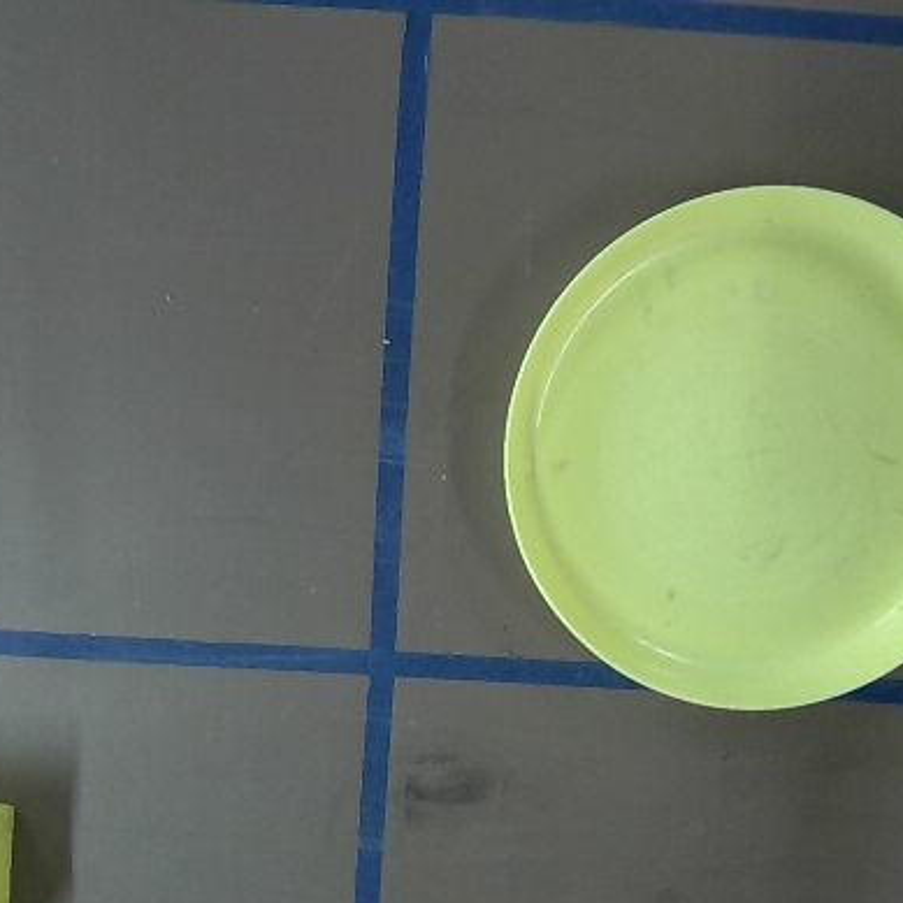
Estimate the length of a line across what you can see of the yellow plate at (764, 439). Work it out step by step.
True size ≈ 18.6 cm
Opposite edges: (763, 186), (763, 706)
Size in pixels = 706 − 186 = 520 px
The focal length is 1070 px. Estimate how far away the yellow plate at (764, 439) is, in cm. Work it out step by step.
Depth = focal length × true size ÷ size in pixels = 1070 × 18.6 ÷ 520 = 38.3 cm
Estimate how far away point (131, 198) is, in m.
0.38
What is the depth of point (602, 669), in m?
0.41
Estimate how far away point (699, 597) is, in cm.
40.3
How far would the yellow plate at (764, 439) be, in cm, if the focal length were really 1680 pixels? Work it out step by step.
Depth = focal length × true size ÷ size in pixels = 1680 × 18.6 ÷ 520 = 60.1 cm
